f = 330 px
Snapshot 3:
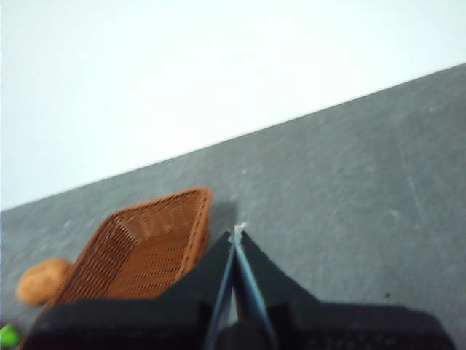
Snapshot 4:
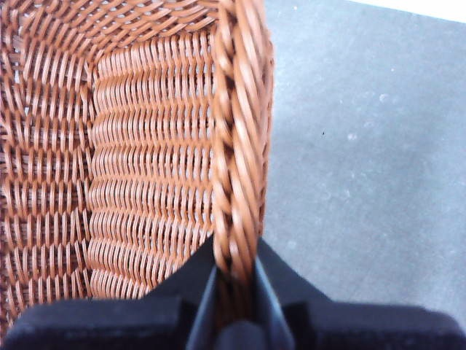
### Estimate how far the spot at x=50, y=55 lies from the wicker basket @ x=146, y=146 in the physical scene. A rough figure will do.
About 0.08 m.

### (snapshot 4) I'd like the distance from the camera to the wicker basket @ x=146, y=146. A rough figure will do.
Close to 0.19 m.

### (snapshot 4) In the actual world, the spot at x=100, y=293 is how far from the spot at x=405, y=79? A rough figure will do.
Looks like 0.50 m.

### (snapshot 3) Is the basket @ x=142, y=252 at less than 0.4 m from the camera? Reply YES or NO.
NO

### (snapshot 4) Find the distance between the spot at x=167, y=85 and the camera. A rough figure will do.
0.18 m, roughly.

